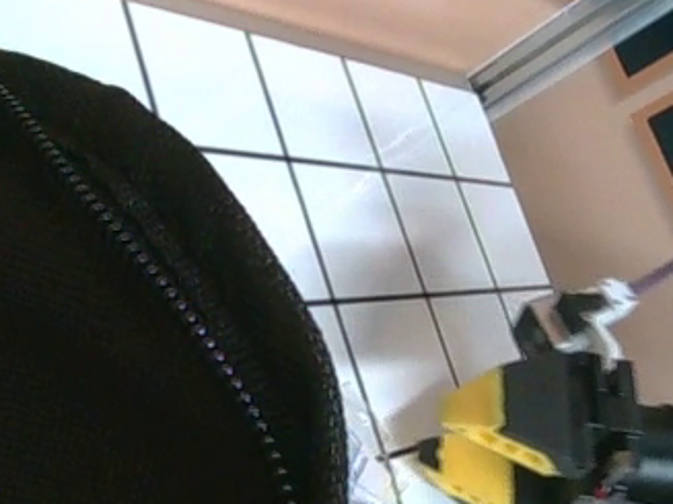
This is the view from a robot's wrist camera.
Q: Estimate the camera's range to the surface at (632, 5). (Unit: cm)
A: 75.2 centimeters
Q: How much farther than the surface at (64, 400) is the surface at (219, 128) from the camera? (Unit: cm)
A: 39.0 centimeters
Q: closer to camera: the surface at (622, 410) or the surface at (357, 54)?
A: The surface at (622, 410)
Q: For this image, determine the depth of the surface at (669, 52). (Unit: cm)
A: 74.9 centimeters
